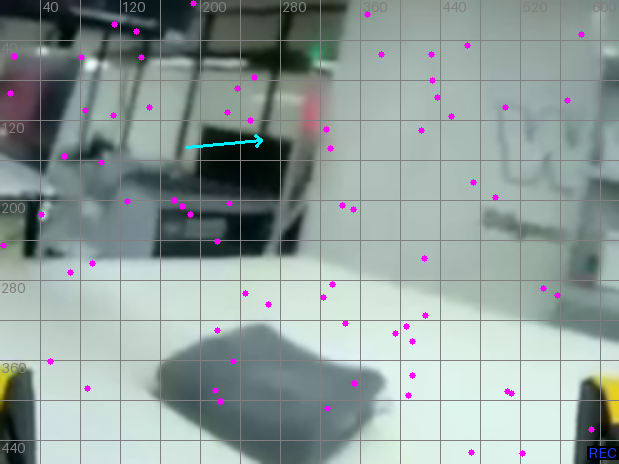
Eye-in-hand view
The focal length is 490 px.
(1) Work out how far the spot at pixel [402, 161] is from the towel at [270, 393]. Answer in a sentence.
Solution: The real-world distance between the spot at pixel [402, 161] and the towel at [270, 393] is approximately 2.88 meters.
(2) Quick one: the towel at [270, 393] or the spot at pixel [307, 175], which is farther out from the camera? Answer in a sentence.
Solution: Between the spot at pixel [307, 175] and the towel at [270, 393], the object deeper in the scene is the spot at pixel [307, 175].
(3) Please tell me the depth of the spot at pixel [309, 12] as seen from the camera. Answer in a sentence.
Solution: Measured from the camera, the spot at pixel [309, 12] is 4.03 meters away.
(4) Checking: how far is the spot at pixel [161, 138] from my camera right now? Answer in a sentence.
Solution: The camera is separated from the spot at pixel [161, 138] by 4.90 meters.
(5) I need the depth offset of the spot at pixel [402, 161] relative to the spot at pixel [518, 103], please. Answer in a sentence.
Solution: From the viewpoint, the spot at pixel [402, 161] is farther than the spot at pixel [518, 103] by approximately 0.44 meters.
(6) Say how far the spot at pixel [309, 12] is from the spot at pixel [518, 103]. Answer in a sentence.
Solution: The spot at pixel [309, 12] and the spot at pixel [518, 103] are 2.15 meters apart.
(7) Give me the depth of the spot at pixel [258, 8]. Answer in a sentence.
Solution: The z-distance from the camera to the spot at pixel [258, 8] is 4.27 meters.
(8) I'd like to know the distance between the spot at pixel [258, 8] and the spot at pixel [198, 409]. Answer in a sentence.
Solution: The spot at pixel [198, 409] lies at a distance from the spot at pixel [258, 8] of about 4.46 meters.
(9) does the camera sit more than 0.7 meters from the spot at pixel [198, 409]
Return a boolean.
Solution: false
